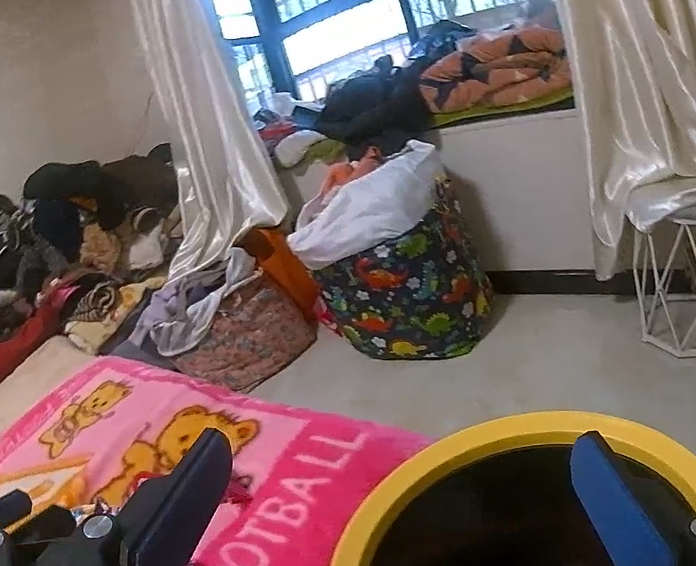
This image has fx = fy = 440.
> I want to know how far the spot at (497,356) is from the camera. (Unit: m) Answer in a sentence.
In camera coordinates, the spot at (497,356) has a depth of 1.251 m.
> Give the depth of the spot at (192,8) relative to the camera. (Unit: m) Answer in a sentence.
The spot at (192,8) sits 1.534 m from the camera.
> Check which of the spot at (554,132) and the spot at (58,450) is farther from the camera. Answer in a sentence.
Of the spot at (554,132) and the spot at (58,450), the one with the larger depth is the spot at (554,132).
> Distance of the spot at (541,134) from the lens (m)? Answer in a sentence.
Looking through the camera, the spot at (541,134) is about 1.185 m away.
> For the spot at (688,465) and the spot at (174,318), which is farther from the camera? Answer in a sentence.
Of the spot at (688,465) and the spot at (174,318), the one farther from the camera is the spot at (174,318).
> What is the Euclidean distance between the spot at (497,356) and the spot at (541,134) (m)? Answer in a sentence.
As the crow flies, the spot at (497,356) to the spot at (541,134) is 0.702 m.
